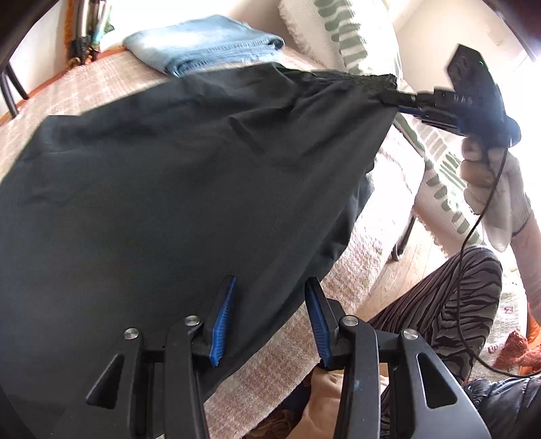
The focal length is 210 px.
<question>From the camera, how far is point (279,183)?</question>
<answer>17.0 cm</answer>
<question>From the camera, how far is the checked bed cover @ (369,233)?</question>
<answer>20.2 cm</answer>
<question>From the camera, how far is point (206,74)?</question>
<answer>21.3 cm</answer>
